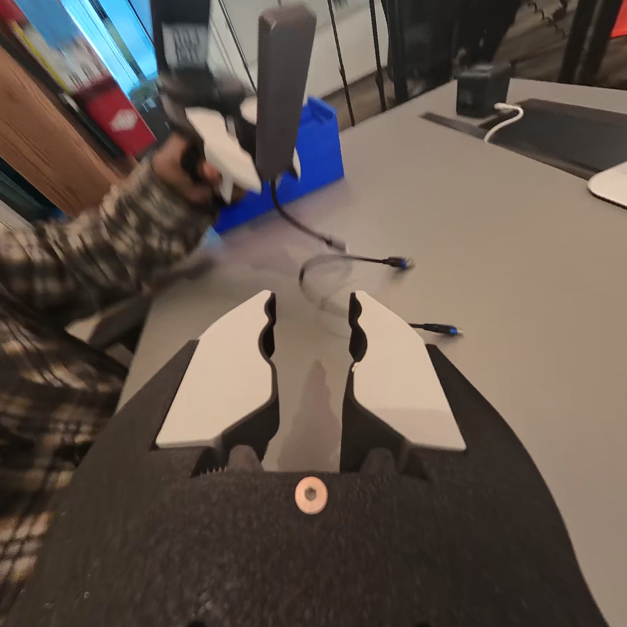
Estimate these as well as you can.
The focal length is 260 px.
Q: Of the two, the spot at x=127, y=74 and the spot at x=536, y=100, which one is farther back?
A: It's the spot at x=127, y=74.
Q: I'd like the distance from the camera to the spot at x=414, y=216.
A: 34.5 centimeters.
Q: Please report the distance between the lens and the spot at x=562, y=295.
A: 21.6 centimeters.
Q: Can you estimate how far the spot at x=414, y=216 is from the spot at x=26, y=259?
A: My estimate is 49.8 centimeters.
Q: Guess how far the spot at x=88, y=174 is from the lens.
A: Maybe 61.9 centimeters.
Q: Can you estimate how far the spot at x=562, y=295 is from the spot at x=88, y=174?
A: I get 89.4 centimeters.
